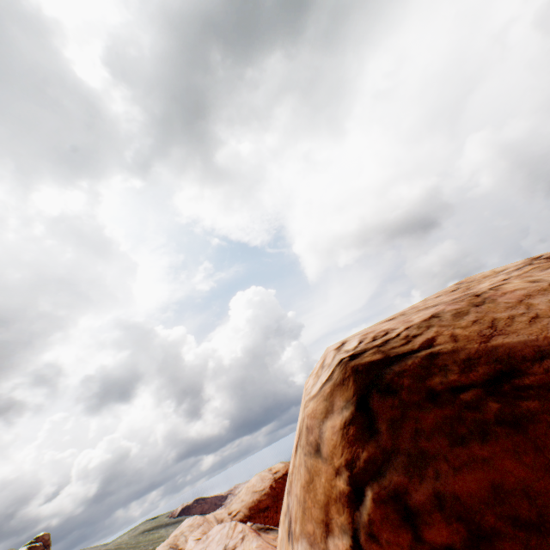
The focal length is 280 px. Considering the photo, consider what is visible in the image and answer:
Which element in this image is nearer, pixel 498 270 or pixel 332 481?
pixel 332 481

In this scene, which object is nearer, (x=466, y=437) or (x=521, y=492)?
(x=521, y=492)

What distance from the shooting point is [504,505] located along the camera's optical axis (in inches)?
85.1

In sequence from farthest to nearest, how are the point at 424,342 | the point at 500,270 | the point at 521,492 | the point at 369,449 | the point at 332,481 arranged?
the point at 500,270 > the point at 424,342 > the point at 332,481 > the point at 369,449 > the point at 521,492

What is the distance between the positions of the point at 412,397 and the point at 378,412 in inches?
15.3

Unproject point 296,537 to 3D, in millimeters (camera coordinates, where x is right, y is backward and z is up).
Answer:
(269, -3514, -3354)

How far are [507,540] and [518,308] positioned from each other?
3.05 meters

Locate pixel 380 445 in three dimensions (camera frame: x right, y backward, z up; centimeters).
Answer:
(107, -278, -173)

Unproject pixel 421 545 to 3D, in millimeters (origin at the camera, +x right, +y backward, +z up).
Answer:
(1213, -2277, -2238)

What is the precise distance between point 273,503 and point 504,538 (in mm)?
29807

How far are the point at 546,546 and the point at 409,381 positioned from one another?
1394 mm

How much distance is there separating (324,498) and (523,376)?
245 cm

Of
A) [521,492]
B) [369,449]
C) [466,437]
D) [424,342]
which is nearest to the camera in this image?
[521,492]

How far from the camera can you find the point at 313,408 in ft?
11.8

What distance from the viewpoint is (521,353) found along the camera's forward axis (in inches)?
116

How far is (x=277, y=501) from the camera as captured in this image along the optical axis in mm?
25250

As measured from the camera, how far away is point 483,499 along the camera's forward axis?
2.23 metres

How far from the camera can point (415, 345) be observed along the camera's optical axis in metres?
3.58

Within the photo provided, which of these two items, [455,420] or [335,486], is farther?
[335,486]

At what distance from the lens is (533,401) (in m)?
2.50

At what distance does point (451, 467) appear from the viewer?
2.44 m

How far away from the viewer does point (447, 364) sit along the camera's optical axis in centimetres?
307

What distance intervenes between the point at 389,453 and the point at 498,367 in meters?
1.45
